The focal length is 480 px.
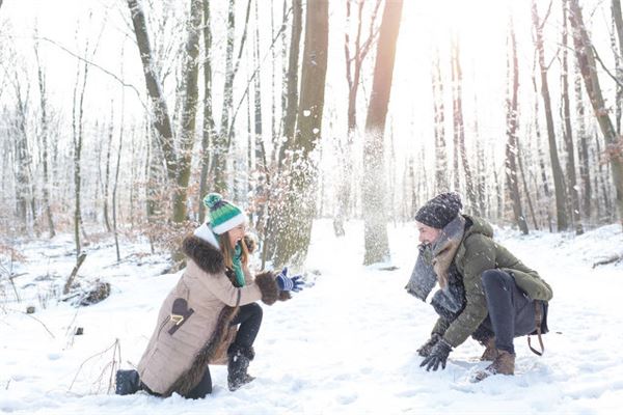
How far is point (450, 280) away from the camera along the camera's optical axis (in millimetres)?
2908

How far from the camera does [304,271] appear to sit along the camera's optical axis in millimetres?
6727

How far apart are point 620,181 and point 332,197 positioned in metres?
6.15

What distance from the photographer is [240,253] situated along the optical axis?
3.03m

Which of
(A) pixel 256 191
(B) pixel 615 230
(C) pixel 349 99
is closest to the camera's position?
(A) pixel 256 191

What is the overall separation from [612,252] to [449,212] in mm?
8100

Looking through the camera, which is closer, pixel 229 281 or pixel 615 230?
pixel 229 281

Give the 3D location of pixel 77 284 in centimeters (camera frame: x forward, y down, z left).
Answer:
(765, 123, 372)

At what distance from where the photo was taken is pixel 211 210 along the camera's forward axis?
2.88m

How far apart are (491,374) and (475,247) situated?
0.70 meters

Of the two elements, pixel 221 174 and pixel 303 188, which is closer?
pixel 303 188

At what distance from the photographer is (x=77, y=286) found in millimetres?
7516

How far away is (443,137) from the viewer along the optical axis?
2403cm

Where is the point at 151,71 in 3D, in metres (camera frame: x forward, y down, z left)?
(8.94, -2.53, 2.98)

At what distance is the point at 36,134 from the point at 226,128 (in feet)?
97.8

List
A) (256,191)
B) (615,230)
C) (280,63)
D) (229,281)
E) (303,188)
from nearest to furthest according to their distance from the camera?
(229,281) < (303,188) < (256,191) < (615,230) < (280,63)

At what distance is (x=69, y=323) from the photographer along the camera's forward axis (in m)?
5.07

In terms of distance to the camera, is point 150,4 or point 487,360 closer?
point 487,360

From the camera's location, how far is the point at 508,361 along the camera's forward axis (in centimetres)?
265

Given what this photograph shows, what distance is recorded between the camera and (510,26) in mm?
18500

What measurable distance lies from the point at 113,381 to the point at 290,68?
8.81 m

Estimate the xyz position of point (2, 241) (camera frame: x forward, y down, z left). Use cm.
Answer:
(1250, 88, 802)

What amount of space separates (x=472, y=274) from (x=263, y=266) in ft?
15.8
